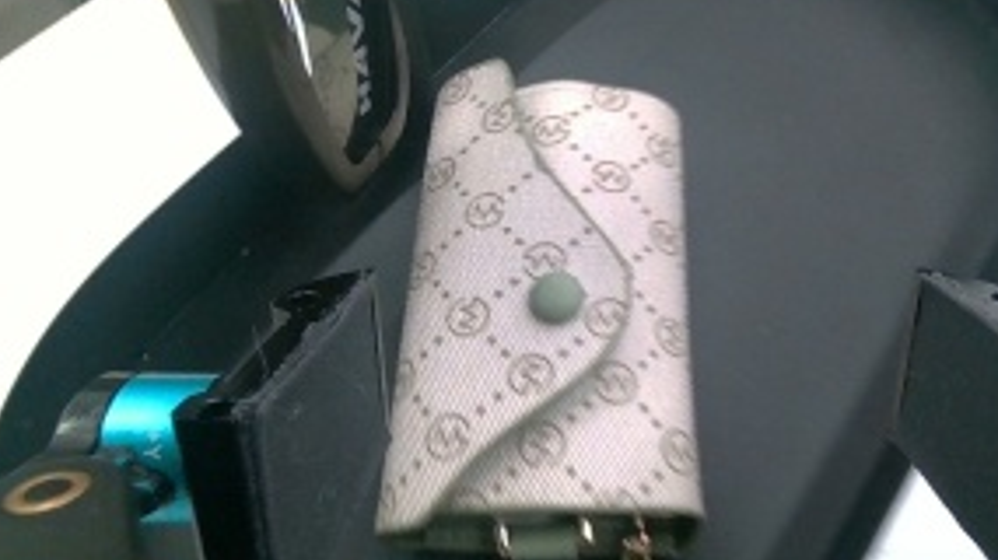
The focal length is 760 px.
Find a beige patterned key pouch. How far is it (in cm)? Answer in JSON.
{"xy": [541, 463], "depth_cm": 13.4}
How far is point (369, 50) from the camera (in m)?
0.130
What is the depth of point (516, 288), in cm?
14.5
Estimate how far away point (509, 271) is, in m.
0.147
